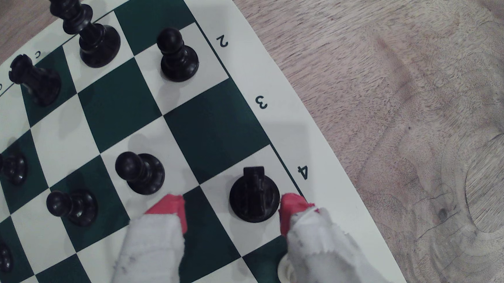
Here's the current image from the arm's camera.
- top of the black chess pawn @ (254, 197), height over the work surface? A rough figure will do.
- Its top is 0.03 m up.
